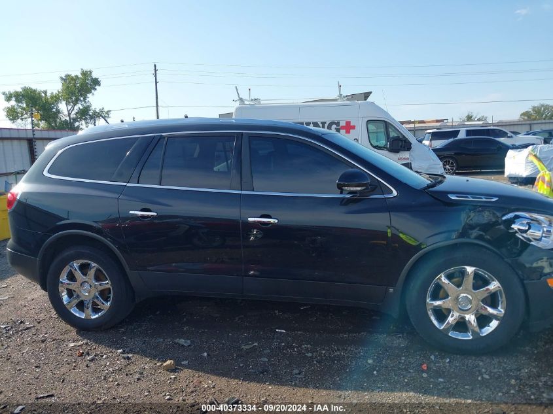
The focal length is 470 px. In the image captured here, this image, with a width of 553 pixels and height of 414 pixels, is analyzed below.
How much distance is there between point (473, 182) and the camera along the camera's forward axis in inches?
168

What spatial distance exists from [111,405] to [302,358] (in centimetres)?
145

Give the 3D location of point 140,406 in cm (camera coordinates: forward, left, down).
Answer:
(320, 93, 137)

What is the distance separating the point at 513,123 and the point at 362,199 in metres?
49.0

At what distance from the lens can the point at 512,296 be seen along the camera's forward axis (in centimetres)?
348

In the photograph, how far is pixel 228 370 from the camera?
11.9 feet

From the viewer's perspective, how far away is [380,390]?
10.7 ft

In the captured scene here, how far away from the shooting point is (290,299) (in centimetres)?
402

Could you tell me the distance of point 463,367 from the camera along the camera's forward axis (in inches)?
138

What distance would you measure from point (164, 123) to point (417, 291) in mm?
2793

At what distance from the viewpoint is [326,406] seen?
3125 millimetres

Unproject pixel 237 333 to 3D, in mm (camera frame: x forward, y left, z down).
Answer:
(4246, 358, 1157)

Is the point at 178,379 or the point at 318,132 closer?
the point at 178,379

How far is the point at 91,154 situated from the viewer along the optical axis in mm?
4520

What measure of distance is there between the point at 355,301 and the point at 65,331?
110 inches

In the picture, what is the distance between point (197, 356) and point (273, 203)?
142 cm

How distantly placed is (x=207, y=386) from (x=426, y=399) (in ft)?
5.04

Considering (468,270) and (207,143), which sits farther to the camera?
(207,143)

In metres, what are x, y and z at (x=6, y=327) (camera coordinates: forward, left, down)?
(4.63, 2.68, 1.20)

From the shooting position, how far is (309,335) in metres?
4.13
